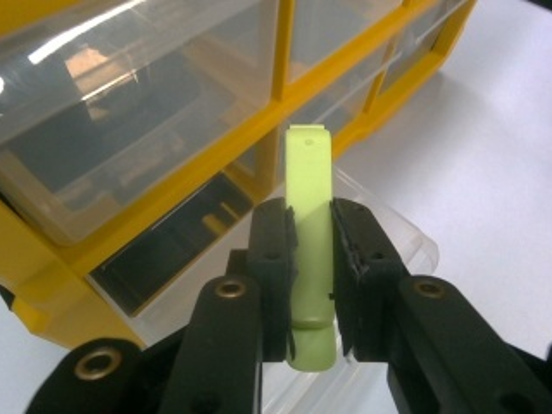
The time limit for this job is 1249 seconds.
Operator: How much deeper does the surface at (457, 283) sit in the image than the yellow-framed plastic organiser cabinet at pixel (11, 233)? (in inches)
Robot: 6.6
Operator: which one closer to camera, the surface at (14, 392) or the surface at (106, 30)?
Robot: surface at (106, 30)
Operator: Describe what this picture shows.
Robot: A dark gripper holds a pale lime-green strip-shaped object in front of a yellow-framed organiser with clear plastic drawers, one of which is pulled open.
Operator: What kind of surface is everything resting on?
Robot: A plain whitish surface
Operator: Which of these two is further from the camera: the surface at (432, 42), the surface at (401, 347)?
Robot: surface at (432, 42)
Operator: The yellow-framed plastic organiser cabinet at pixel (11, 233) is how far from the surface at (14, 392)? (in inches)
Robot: 6.7
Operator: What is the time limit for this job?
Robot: The time limit is 1249 seconds.
